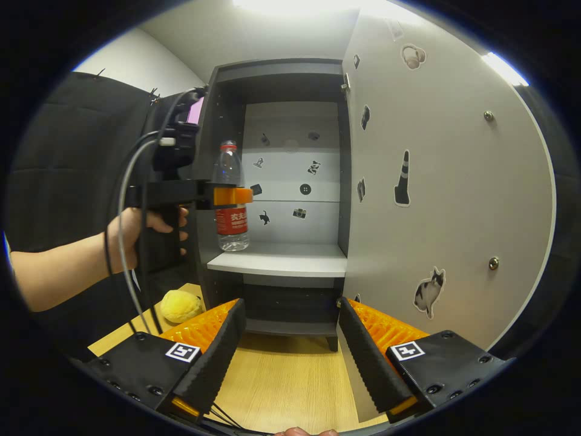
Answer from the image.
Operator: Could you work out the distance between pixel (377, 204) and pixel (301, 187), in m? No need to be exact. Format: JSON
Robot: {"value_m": 0.43}
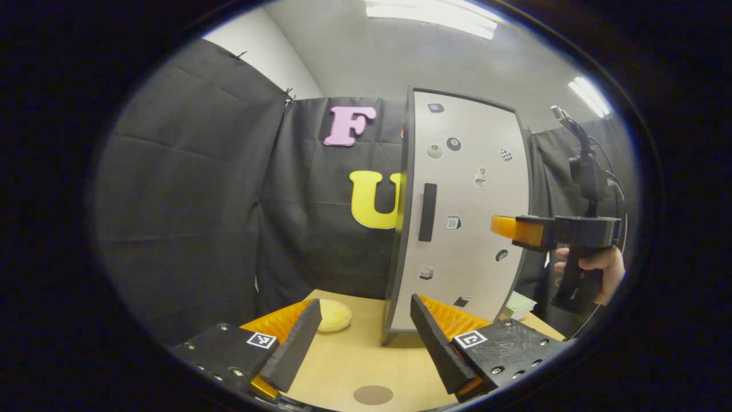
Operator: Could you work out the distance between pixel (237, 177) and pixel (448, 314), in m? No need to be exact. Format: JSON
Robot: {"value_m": 0.99}
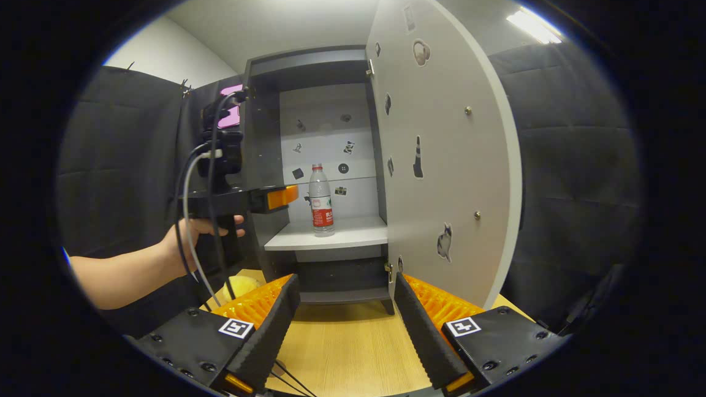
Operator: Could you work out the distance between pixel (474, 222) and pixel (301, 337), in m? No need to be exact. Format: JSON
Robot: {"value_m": 0.61}
